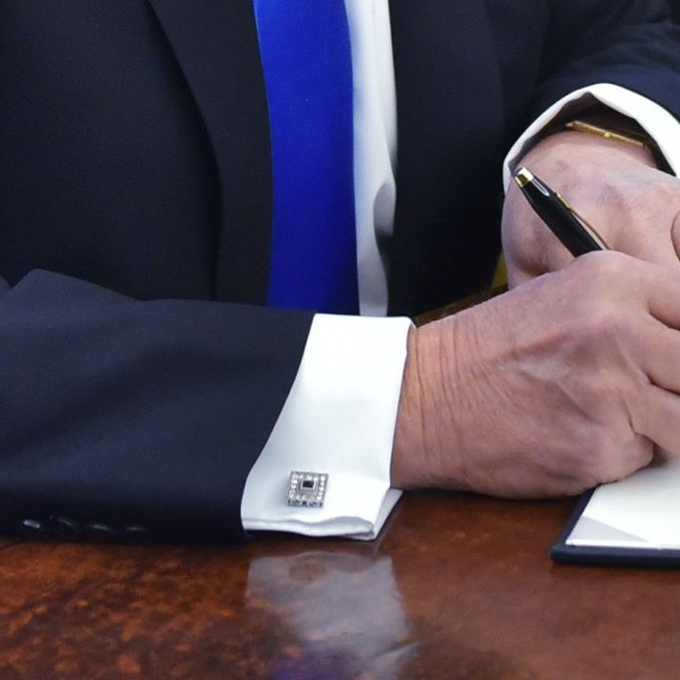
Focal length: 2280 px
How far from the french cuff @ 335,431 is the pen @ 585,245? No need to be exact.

5 inches

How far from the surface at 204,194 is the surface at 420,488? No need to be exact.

8 inches

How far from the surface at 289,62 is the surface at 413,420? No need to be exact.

10 inches

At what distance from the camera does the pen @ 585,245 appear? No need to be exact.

32 inches

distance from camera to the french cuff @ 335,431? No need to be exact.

30 inches

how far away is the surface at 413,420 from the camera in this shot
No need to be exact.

30 inches

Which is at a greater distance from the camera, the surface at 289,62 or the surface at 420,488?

the surface at 289,62

